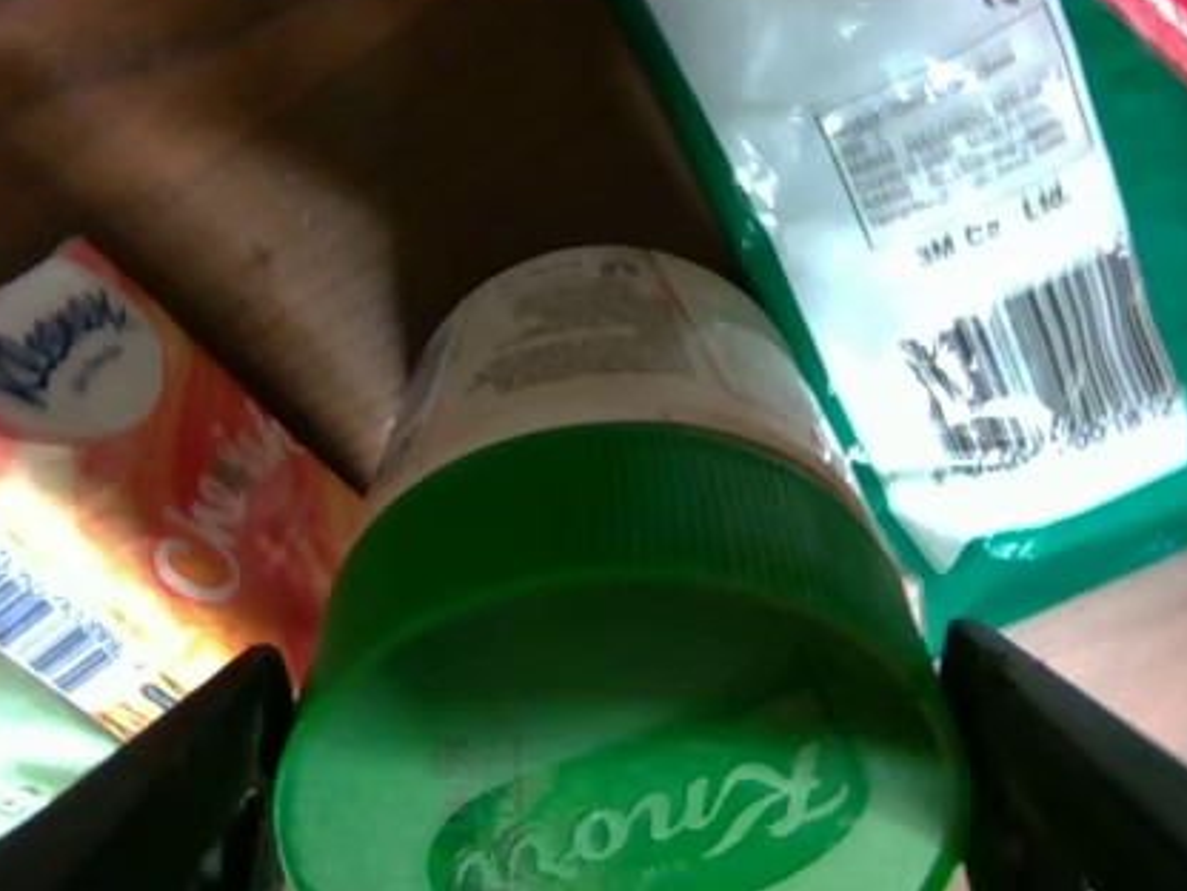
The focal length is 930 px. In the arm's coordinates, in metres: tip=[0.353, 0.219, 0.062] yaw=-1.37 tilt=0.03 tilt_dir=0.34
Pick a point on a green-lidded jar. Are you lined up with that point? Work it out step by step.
Green-lidded jar: at (620, 703)
Where the gripper would land: (593, 714)
Offset right in the picture ≈ 0.003 m
Offset up in the picture ≈ 0.013 m
Picture right, in the arm's axes = (cos(yaw), sin(yaw)) = (cos(-1.37), sin(-1.37)) = (0.199, -0.980)
Picture up, in the arm's axes = (-sin(yaw), cos(yaw)) = (0.980, 0.199)
Move = offset right × picture right + offset up × picture up = 0.003 × (0.199, -0.980) + 0.013 × (0.980, 0.199) = (0.013, 0.000) m
Goal = tip + move = (0.353, 0.219) + (0.013, 0.000) = (0.366, 0.219) m
Distance to move = √(0.013² + 0.000²) = 0.013 m
Lined up (within 0.02 m)? 0.013 < 0.02, so yes
